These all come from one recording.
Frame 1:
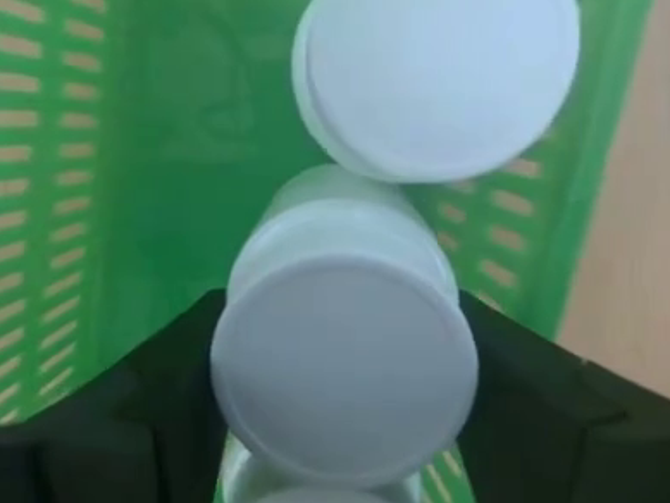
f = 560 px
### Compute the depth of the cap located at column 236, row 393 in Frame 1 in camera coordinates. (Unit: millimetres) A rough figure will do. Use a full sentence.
Seen from the camera, the cap located at column 236, row 393 in Frame 1 lies at a depth of 77 mm.

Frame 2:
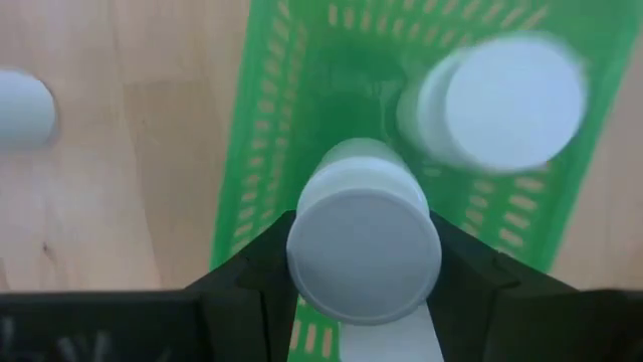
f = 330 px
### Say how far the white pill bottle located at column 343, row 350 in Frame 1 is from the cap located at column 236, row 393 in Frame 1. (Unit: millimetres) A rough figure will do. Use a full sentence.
The actual distance between the white pill bottle located at column 343, row 350 in Frame 1 and the cap located at column 236, row 393 in Frame 1 is close to 16 mm.

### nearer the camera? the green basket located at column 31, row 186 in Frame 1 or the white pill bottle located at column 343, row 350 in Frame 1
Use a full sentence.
Looking at the green basket located at column 31, row 186 in Frame 1 and the white pill bottle located at column 343, row 350 in Frame 1, what sits nearer the lens is the white pill bottle.

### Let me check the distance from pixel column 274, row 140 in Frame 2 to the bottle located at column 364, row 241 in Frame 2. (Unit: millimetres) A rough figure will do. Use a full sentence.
The Euclidean distance from pixel column 274, row 140 in Frame 2 to the bottle located at column 364, row 241 in Frame 2 measures 93 mm.

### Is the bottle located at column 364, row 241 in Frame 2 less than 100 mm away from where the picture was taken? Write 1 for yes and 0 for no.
1

